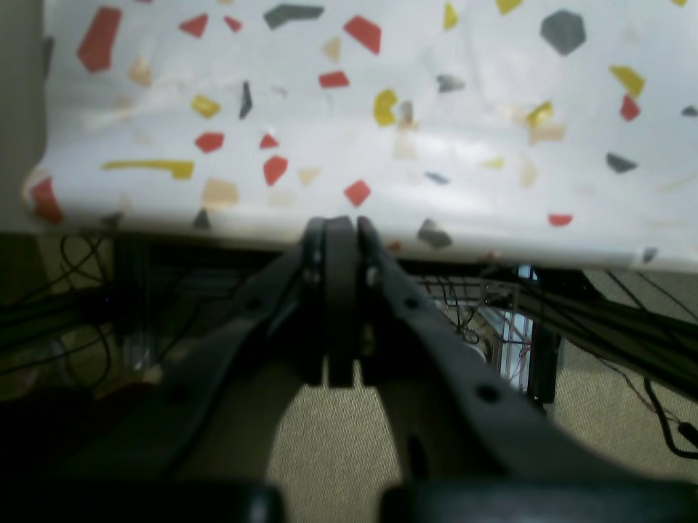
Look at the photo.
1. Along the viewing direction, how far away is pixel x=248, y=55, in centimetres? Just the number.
13.3
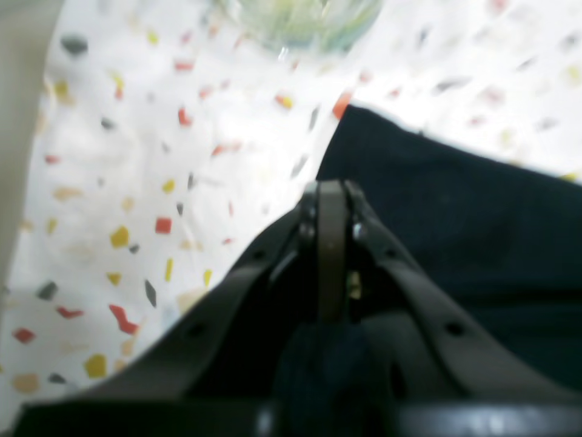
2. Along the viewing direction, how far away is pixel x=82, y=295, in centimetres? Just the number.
19.7
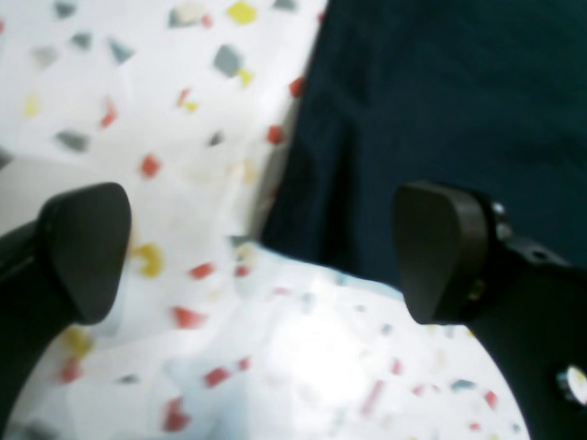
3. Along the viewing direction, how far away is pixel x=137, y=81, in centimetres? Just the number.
12.1
